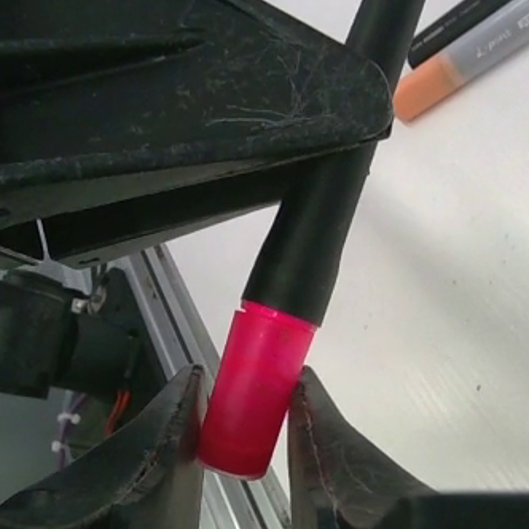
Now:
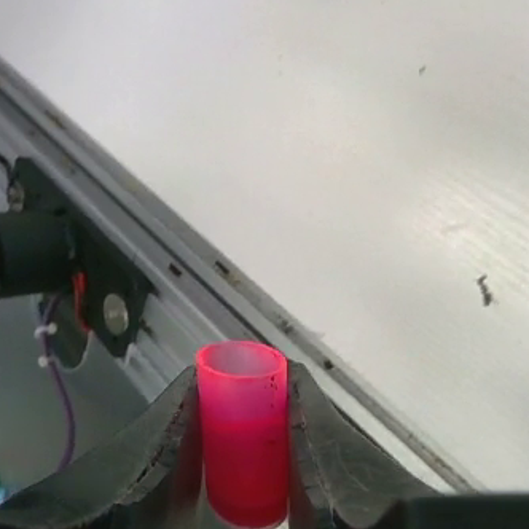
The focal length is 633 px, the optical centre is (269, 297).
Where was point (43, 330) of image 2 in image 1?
[67, 418]
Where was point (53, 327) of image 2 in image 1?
[76, 418]
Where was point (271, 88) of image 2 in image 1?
[352, 327]
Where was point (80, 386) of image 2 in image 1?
hidden
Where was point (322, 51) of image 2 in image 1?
[404, 322]
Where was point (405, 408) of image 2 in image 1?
out of view
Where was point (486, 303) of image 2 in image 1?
out of view
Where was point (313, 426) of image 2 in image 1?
on the gripper
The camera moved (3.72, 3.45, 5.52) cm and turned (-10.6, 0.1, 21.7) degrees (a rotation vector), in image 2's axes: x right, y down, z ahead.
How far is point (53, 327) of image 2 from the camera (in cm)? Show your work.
In image 1: (76, 418)
Lens distortion: small
With the camera's turn undone = (76, 418) rotated by (10.6, -0.1, -21.7) degrees = (115, 363)
Shift in x = 115 - 53 = 62 px
Pixels from centre = 115 - 269 = -154 px
Depth = (focal length * move right - pixels from centre * move ahead) / shift = (633 * 3.72 - (-154) * 5.52) / 62 = (2354.76 - (-850.08)) / 62 = 3204.84 / 62 = 51.7 cm
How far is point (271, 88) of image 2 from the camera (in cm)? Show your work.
In image 1: (352, 327)
Lens distortion: small
With the camera's turn undone = (352, 327) rotated by (10.6, -0.1, -21.7) degrees = (335, 179)
Shift in y = 179 - 88 = 91 px
Pixels from centre = 179 - 297 = -118 px
Depth = (focal length * move down - pixels from centre * move ahead) / shift = (633 * 3.45 - (-118) * 5.52) / 91 = (2183.85 - (-651.36)) / 91 = 2835.21 / 91 = 31.2 cm
